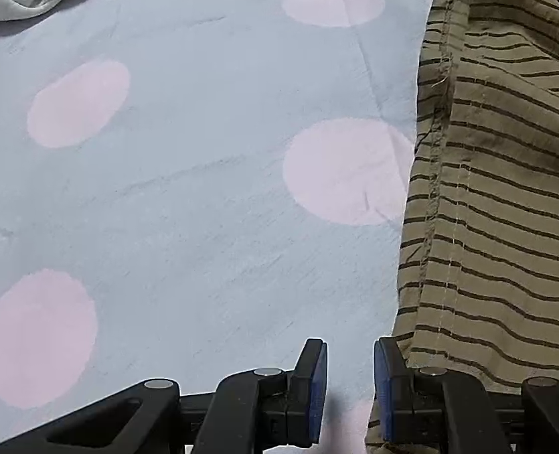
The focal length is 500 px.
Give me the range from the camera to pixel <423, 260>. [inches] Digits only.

8.4

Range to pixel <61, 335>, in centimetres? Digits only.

21.9

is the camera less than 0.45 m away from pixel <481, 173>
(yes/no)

Yes.

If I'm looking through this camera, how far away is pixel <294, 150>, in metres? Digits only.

0.259

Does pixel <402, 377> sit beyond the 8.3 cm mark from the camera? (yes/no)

Yes.

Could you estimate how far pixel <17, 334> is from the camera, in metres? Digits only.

0.221

